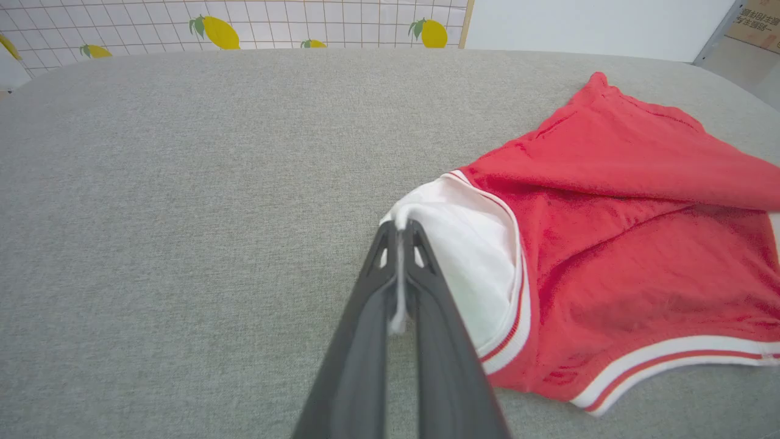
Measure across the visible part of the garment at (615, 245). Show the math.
Physical span ≈ 19.9 cm
Endpoints: (539, 127), (692, 364)
Apparent span = √((692 − 539)² + (364 − 127)²) = 282 px
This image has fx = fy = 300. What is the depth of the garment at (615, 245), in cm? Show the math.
Depth = focal length × physical span ÷ apparent span = 300 × 19.9 ÷ 282 = 21.2 cm
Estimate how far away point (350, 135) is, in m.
0.258
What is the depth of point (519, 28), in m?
1.064
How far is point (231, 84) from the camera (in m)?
0.308
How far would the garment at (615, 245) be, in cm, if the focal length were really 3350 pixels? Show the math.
Depth = focal length × physical span ÷ apparent span = 3350 × 19.9 ÷ 282 = 236.4 cm
